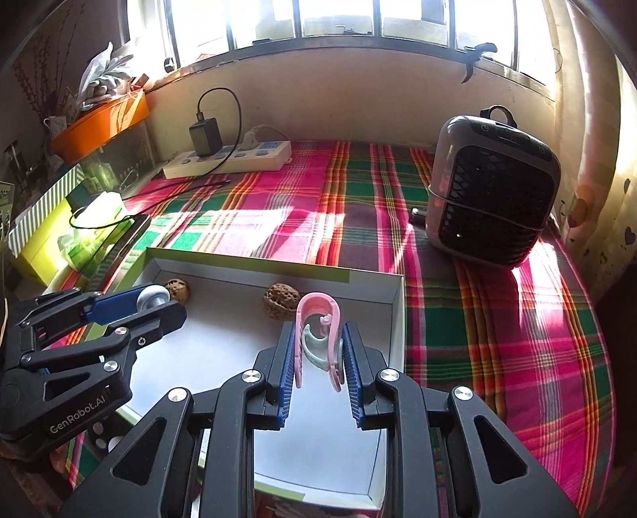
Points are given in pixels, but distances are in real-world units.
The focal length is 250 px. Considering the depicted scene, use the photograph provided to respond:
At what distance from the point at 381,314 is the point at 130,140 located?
59.8 cm

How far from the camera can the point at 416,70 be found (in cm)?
29.5

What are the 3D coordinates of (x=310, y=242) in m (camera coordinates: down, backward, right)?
(-0.024, -0.240, -0.006)

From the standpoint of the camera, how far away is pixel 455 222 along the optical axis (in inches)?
7.16

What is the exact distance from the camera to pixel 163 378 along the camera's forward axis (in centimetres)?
15.0

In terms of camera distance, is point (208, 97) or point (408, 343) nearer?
point (408, 343)

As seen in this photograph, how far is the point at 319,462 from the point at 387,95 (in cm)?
49.8

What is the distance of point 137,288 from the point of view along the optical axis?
0.444 ft

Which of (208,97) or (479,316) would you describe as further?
(208,97)

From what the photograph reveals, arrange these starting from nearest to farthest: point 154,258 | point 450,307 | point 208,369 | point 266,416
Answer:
point 266,416
point 208,369
point 450,307
point 154,258

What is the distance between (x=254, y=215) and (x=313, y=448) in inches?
9.51

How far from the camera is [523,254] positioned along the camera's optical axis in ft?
0.54

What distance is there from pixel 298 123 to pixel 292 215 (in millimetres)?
264

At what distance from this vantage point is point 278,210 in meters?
0.28

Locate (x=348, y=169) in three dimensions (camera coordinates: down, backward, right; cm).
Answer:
(-14.7, -34.7, 4.7)

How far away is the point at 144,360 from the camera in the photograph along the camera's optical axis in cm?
16.0

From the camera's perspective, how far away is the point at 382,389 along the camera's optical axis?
7.1 centimetres

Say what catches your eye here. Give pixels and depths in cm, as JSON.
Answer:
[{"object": "grey heater", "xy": [494, 191], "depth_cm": 14.6}, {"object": "pink clip", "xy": [318, 314], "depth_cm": 12.1}]
